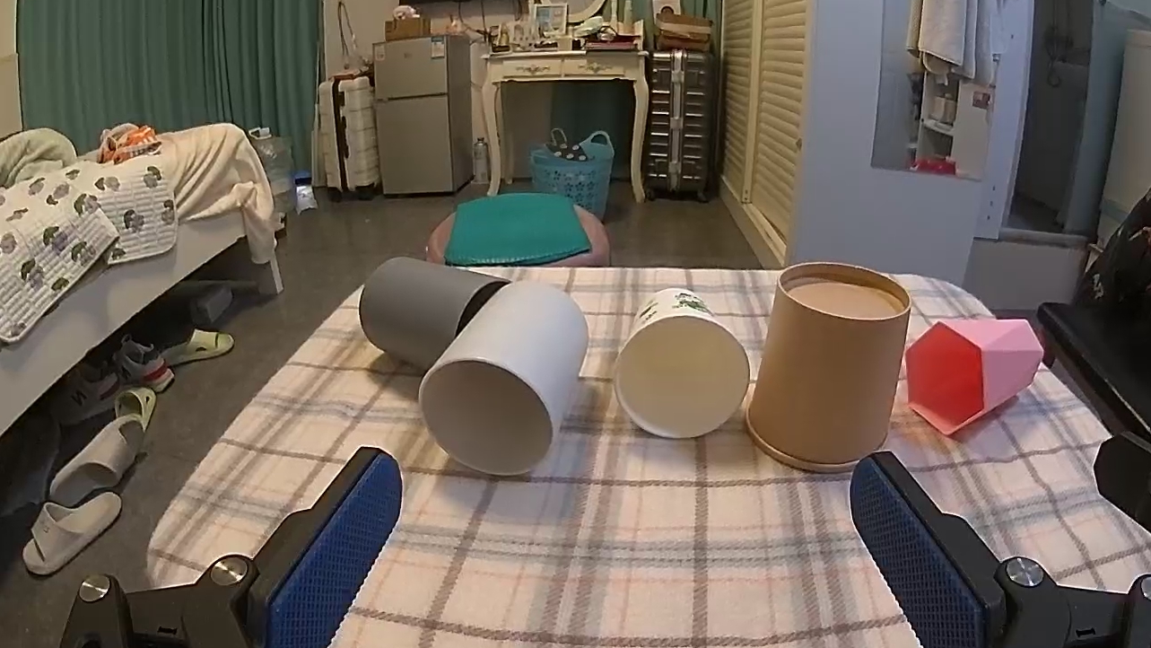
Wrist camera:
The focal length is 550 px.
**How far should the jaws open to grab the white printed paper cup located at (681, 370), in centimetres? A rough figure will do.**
Looks like 7 centimetres.

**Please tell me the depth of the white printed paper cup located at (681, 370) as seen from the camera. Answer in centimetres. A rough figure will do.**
I'd estimate 29 centimetres.

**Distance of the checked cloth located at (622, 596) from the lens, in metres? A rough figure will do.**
Depth: 0.20 metres.

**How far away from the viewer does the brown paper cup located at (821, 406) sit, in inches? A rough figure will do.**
About 10 inches from the camera.

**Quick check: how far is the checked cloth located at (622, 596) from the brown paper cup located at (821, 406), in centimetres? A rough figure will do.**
My estimate is 13 centimetres.

